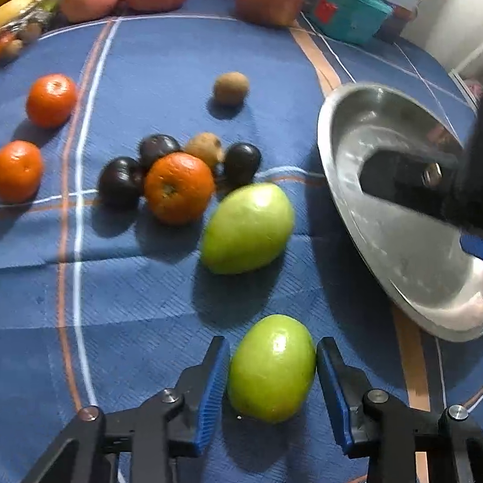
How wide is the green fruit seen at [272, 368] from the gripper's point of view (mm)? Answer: 35 mm
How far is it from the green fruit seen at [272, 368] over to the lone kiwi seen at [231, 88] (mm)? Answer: 172 mm
